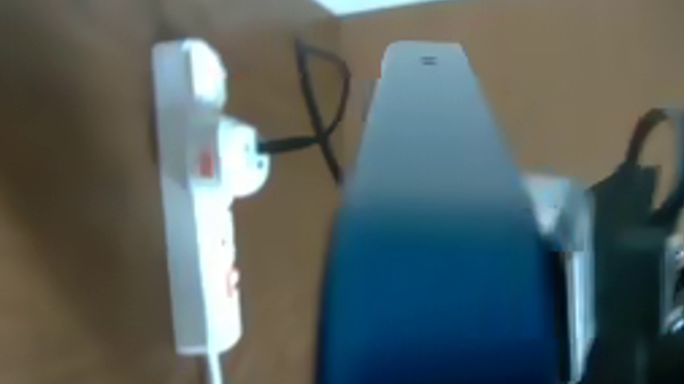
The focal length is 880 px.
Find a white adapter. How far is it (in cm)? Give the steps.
Pixel: (209, 147)
Opposite edges: (203, 44), (230, 346)
Span in the image = sqrt((230 - 203)^2 + (346 - 44)^2) = 303 px
Physical span: about 20.3 cm
Depth = focal length * physical span / span in the image = 880 * 20.3 / 303 = 59.0 cm
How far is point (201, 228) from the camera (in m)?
0.57
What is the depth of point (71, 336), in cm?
45.8
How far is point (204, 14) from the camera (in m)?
0.67
